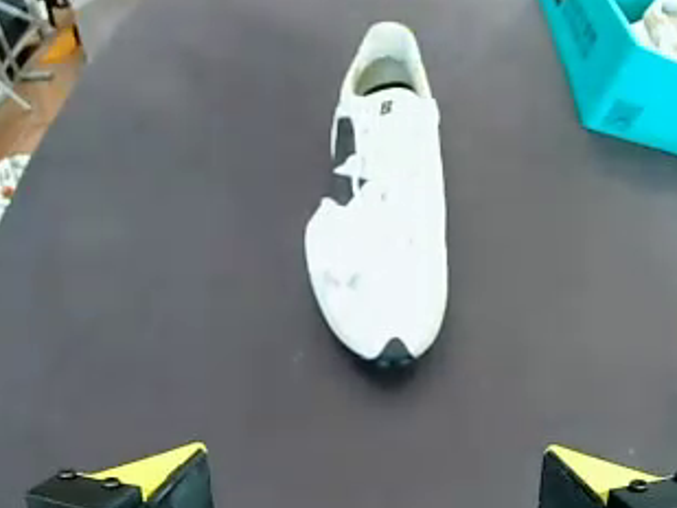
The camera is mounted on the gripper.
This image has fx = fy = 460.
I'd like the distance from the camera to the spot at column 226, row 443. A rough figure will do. Somewhere near 31 centimetres.
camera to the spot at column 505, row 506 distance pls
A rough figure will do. That's 29 centimetres.
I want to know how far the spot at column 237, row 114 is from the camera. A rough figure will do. About 47 centimetres.
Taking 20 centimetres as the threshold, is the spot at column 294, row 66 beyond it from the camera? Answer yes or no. yes
